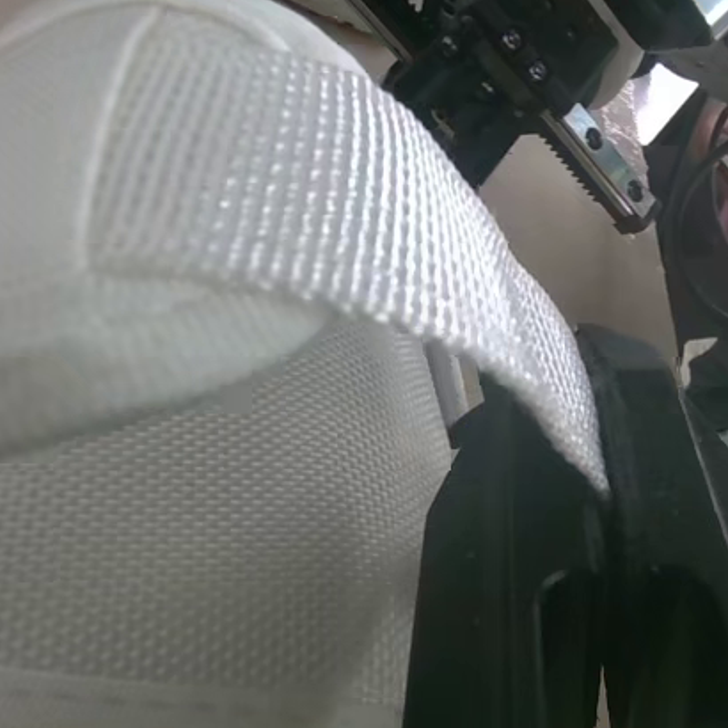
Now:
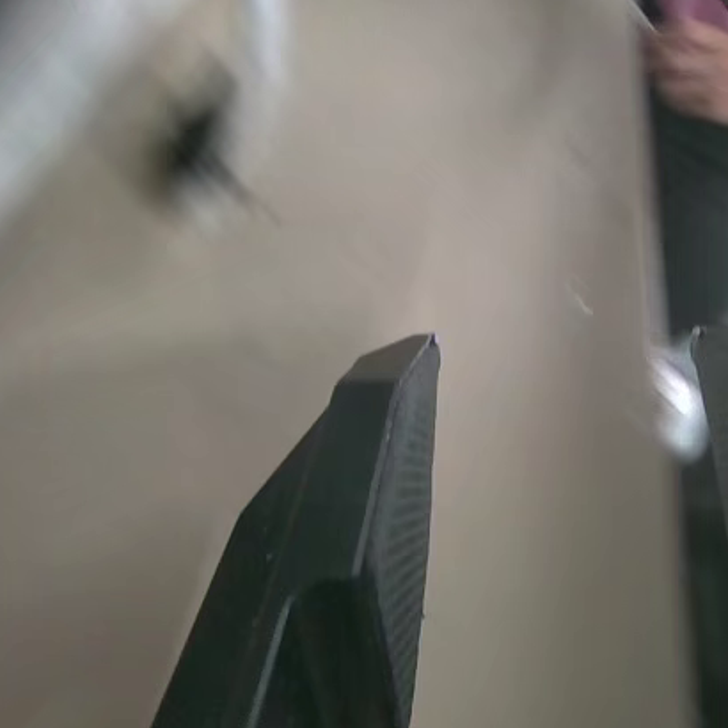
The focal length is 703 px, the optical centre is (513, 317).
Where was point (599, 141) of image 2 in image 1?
hidden
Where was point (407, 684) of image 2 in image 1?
on the gripper
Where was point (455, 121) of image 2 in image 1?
hidden
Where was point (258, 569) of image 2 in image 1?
on the gripper
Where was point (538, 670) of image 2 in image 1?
out of view
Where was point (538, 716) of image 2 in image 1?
out of view
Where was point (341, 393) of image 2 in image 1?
on the gripper
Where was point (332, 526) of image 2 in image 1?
on the gripper
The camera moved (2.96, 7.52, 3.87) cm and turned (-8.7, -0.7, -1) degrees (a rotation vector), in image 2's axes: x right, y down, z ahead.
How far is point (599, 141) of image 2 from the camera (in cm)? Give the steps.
Same point in image 1: hidden, so can't triangulate
Depth by eye ~ 20.7 cm
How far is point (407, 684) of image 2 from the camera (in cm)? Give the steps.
Same point in image 1: it moves with the camera, so can't triangulate
Depth by eye ~ 7.1 cm
